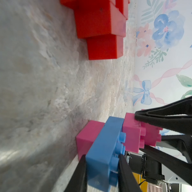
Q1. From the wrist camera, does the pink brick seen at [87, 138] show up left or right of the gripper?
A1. Pretty sure it's left.

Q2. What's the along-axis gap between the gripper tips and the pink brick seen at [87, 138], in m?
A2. About 0.011 m.

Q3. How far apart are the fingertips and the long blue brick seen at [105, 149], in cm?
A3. I'd put it at 1.6 cm.

